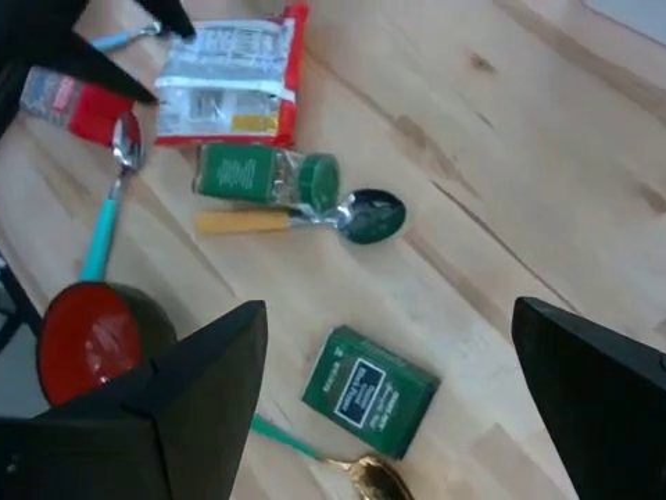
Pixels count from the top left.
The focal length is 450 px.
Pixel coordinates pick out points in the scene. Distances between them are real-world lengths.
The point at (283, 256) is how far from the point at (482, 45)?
Roughly 21.5 centimetres.

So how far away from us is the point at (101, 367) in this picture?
Roughly 38.7 centimetres.

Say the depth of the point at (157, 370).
Roughly 7.2 centimetres.

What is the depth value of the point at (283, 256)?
Roughly 36.7 centimetres.

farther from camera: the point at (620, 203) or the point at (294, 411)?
The point at (294, 411).

